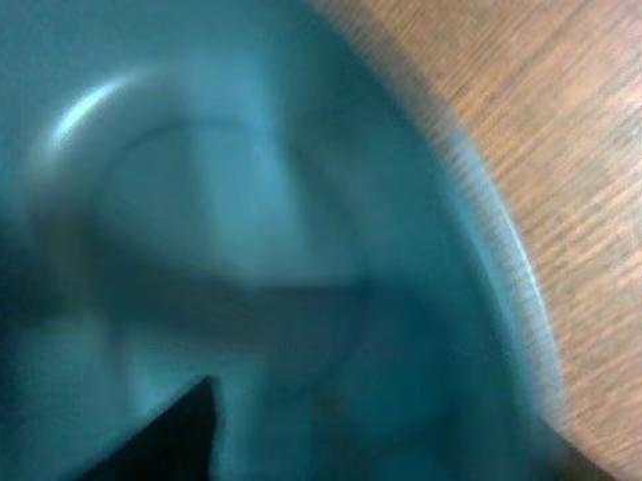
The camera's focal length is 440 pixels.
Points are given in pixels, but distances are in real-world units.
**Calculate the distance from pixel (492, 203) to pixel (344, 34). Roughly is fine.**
54mm

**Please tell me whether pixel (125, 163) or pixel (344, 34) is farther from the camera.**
Pixel (125, 163)

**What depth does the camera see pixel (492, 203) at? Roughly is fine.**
106mm

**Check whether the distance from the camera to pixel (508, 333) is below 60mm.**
No

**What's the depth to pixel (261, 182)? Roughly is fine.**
117mm

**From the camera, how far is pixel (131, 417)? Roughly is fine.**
149mm

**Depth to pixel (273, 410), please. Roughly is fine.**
135mm

